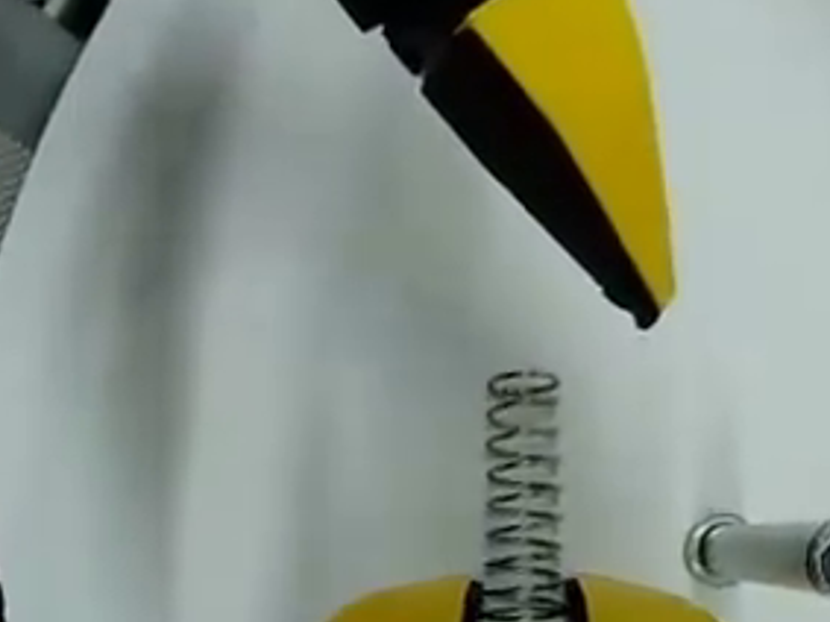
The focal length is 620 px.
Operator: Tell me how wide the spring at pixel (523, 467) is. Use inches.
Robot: 0.6 in
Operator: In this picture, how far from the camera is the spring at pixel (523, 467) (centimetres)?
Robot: 12.7 cm
